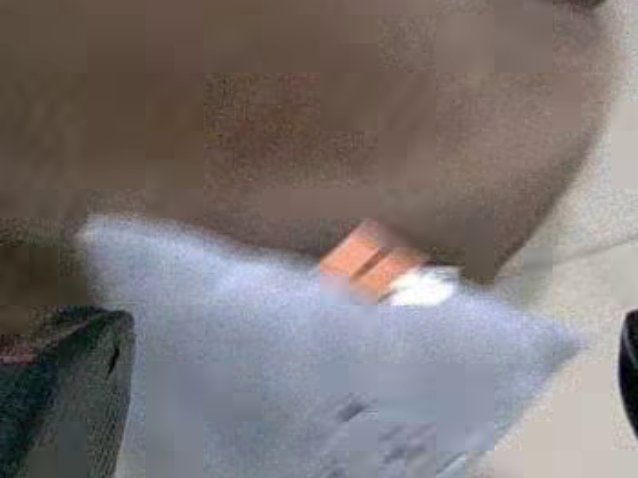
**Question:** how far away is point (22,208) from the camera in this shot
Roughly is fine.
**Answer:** 18 in

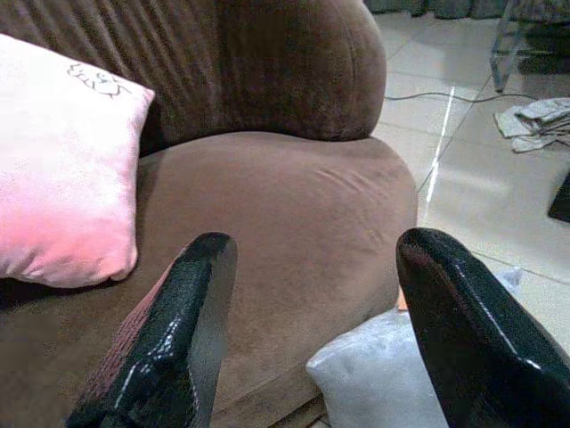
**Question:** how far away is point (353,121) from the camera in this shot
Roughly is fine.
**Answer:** 27 in

